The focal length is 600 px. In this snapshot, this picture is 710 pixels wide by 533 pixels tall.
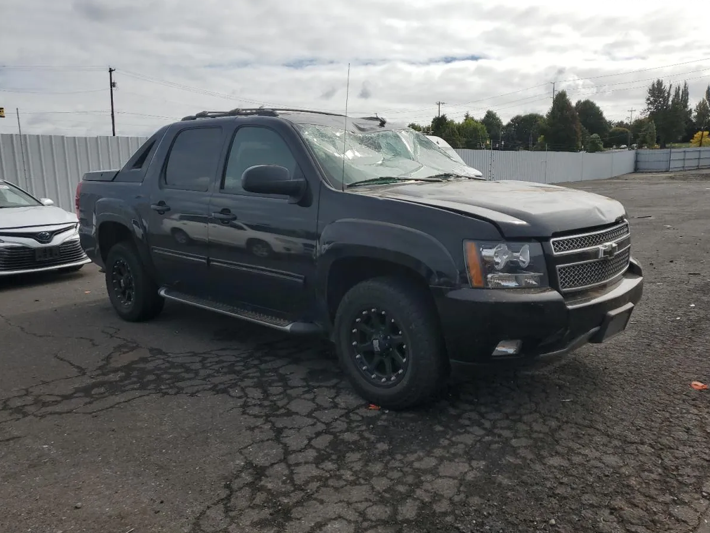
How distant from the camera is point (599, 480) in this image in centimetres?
289

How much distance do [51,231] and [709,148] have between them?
68537 mm

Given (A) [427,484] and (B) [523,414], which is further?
(B) [523,414]

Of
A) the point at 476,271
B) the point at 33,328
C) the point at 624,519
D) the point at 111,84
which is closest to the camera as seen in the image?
the point at 624,519

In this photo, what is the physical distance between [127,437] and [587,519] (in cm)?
247

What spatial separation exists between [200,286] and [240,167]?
1.07 m

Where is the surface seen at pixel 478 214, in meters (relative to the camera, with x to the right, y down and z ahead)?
(0.68, -0.29, 3.31)

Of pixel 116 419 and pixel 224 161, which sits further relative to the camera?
pixel 224 161

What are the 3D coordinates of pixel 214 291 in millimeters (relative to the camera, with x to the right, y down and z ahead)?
(-1141, 206, 4880)

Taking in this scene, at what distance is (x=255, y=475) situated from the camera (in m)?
3.01

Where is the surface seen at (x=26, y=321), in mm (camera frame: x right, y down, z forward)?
(-3352, 560, 6146)

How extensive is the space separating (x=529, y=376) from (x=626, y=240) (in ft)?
3.73

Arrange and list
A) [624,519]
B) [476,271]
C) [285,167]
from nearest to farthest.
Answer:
[624,519] < [476,271] < [285,167]

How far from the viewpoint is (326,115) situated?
4.94 meters

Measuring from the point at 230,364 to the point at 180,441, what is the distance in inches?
49.5

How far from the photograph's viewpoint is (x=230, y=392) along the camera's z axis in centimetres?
409

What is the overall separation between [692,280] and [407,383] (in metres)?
5.18

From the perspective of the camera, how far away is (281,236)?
4172mm

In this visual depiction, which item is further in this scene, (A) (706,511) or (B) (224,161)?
(B) (224,161)

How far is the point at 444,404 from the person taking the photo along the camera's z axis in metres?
3.79

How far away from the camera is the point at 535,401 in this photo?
150 inches

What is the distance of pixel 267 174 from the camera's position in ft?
12.9

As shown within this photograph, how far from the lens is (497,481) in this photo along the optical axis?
291 cm
